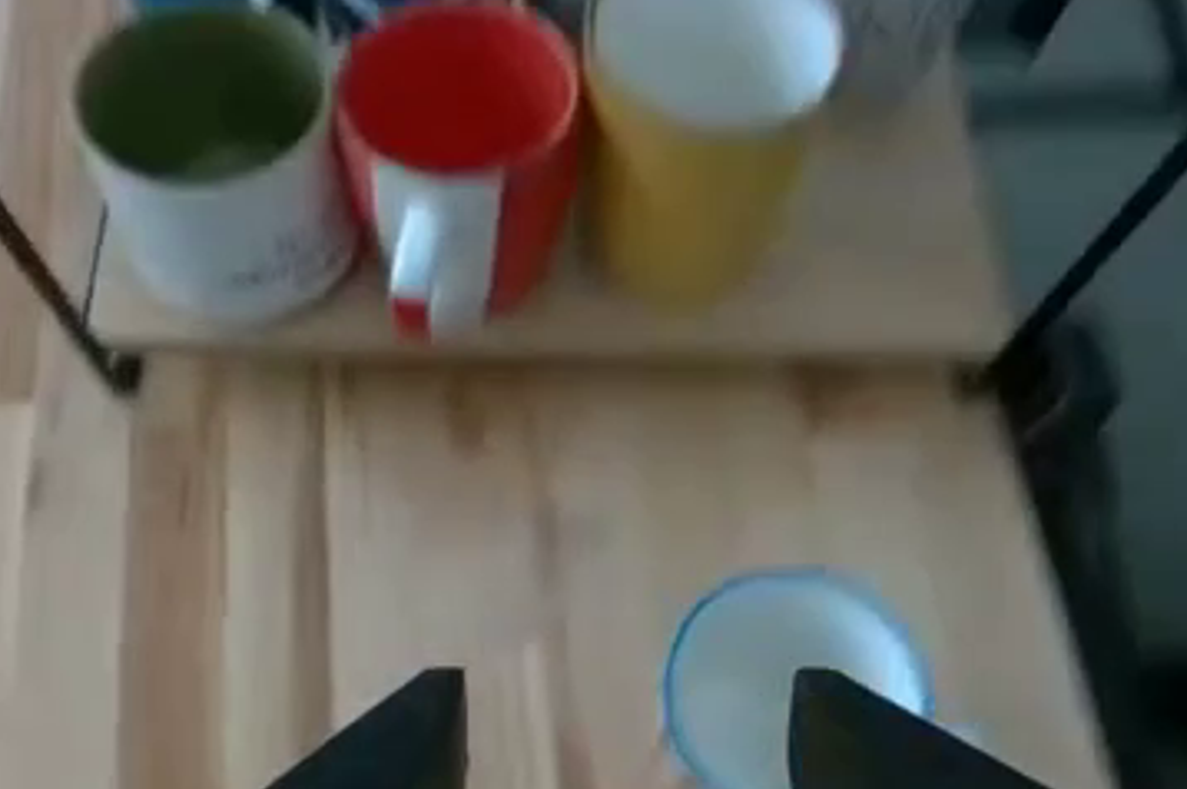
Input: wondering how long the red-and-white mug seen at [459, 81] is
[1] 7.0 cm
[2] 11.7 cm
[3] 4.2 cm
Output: [2]
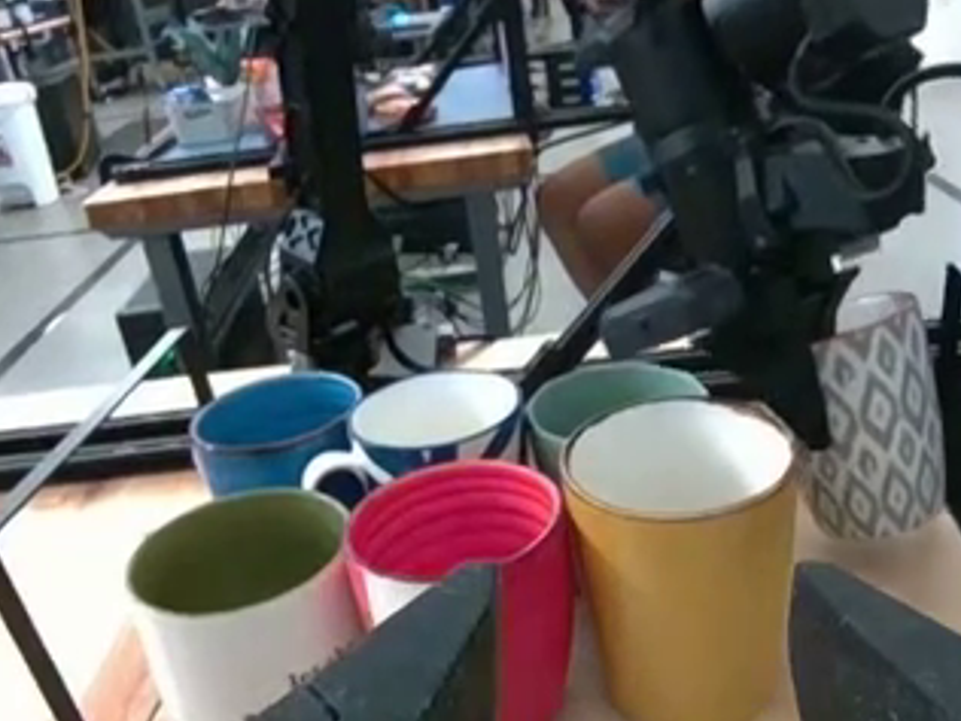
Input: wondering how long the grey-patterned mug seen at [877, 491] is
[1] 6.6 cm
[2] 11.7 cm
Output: [2]
